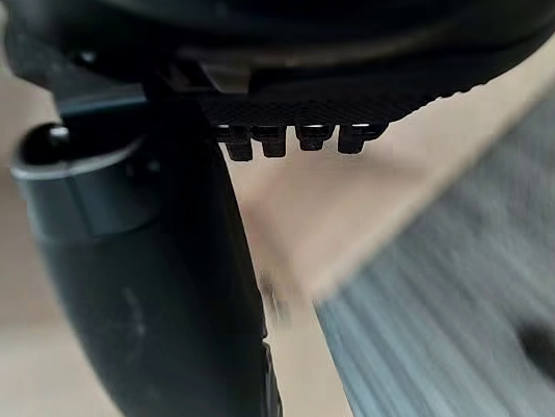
From the lens, point <437, 261> is about 0.581 m away.
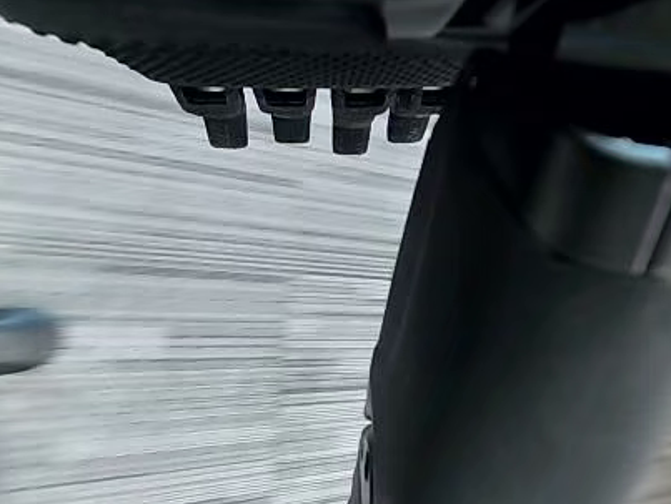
From the lens, point <164, 429> is about 0.585 m away.
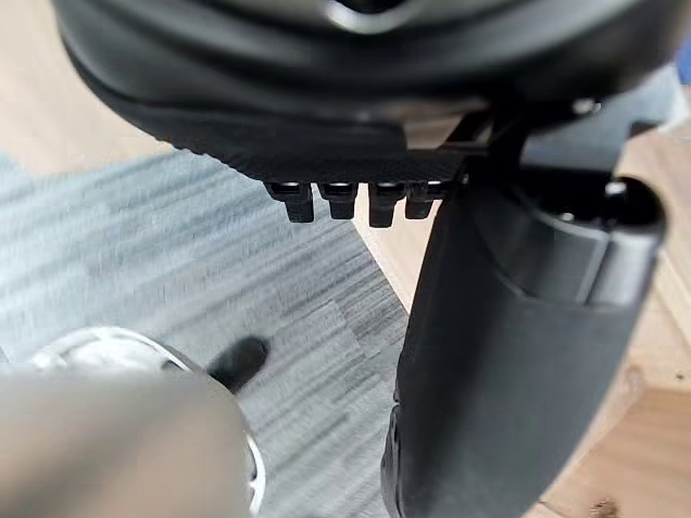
From the lens, point <73, 482> is about 0.123 m away.
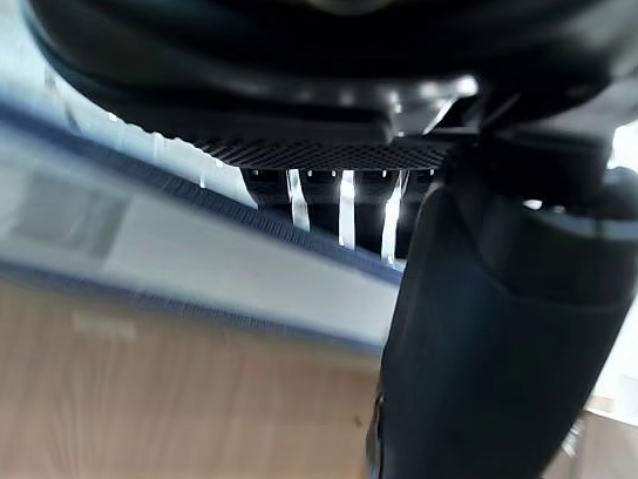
From the lens, point <211, 132> is about 0.060 m away.
